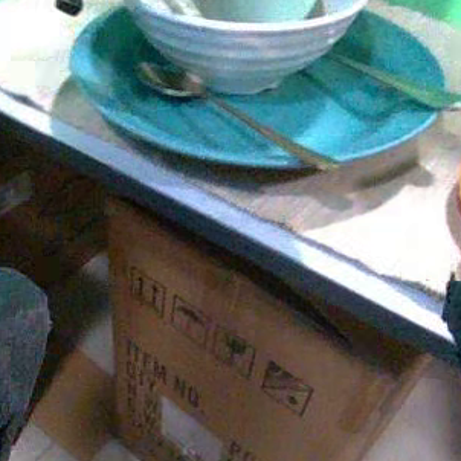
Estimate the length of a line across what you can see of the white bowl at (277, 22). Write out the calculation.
Physical size ≈ 12.0 cm
Edge pixels: (140, 29), (352, 19)
Size in the image = √((352 - 140)² + (29 - 19)²) = 212 px
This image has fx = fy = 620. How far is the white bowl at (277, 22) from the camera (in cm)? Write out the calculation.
Depth = focal length · physical size / size in the image = 620 · 12.0 / 212 = 35.1 cm
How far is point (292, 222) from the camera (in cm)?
32.3
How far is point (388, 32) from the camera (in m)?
0.419
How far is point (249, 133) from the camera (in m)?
0.359
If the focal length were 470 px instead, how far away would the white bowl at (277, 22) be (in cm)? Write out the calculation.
Depth = focal length · physical size / size in the image = 470 · 12.0 / 212 = 26.6 cm
